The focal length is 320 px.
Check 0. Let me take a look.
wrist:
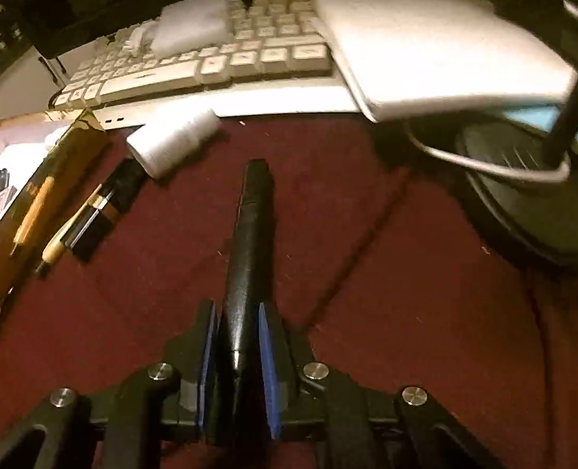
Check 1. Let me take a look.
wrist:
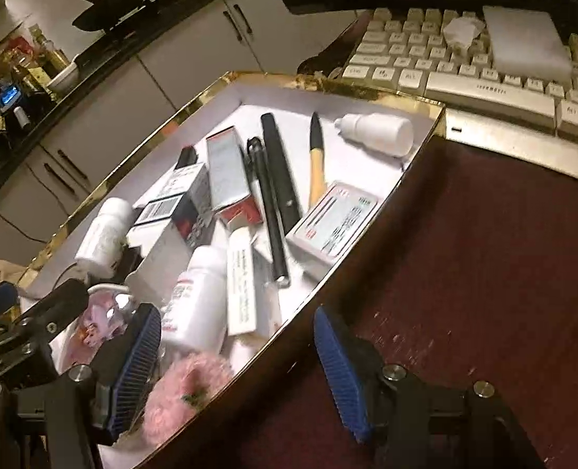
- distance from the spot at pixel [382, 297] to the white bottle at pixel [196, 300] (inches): 3.8
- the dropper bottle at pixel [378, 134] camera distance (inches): 8.1
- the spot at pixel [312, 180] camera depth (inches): 8.6
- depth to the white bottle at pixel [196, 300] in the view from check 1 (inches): 6.2
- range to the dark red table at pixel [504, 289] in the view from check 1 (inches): 5.6
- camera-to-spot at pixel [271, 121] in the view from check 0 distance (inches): 8.1
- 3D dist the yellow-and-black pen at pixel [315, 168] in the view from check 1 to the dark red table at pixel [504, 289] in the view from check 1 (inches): 5.8
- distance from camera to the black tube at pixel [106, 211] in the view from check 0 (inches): 6.9
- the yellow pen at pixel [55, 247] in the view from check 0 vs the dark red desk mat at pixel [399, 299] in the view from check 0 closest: dark red desk mat
